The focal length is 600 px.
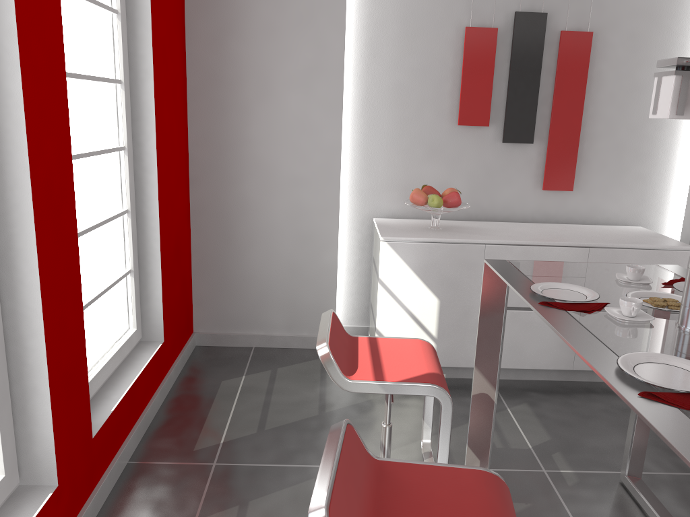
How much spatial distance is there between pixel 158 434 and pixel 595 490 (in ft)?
6.66

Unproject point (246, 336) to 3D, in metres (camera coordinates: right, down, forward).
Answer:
(-0.66, 0.53, 4.00)

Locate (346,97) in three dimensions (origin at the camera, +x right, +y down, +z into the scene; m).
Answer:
(0.01, -1.04, 3.86)

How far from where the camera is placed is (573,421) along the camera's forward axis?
3.18 metres

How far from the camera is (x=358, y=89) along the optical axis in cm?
385

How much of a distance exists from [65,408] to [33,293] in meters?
0.46

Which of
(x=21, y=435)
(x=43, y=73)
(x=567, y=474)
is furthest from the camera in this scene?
(x=567, y=474)

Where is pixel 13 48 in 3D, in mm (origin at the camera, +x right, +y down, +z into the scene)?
(-933, -593, 1683)

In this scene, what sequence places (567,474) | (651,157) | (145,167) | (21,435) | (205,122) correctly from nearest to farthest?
(21,435), (567,474), (145,167), (205,122), (651,157)

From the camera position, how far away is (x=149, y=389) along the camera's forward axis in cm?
305

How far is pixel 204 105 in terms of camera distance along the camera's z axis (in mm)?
3650

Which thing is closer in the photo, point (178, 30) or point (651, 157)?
point (178, 30)

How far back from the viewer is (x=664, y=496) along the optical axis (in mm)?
2575

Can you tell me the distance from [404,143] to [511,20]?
1.00 m

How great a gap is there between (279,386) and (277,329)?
2.01ft

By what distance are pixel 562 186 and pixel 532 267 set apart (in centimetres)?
186

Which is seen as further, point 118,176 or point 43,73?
point 118,176

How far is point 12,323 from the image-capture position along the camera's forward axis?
188cm

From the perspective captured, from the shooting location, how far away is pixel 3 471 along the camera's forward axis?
1.88 metres

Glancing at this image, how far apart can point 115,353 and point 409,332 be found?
1624 millimetres

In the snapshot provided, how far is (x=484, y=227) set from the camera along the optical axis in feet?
12.4

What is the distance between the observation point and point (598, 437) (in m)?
3.03

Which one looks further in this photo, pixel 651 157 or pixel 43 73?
pixel 651 157
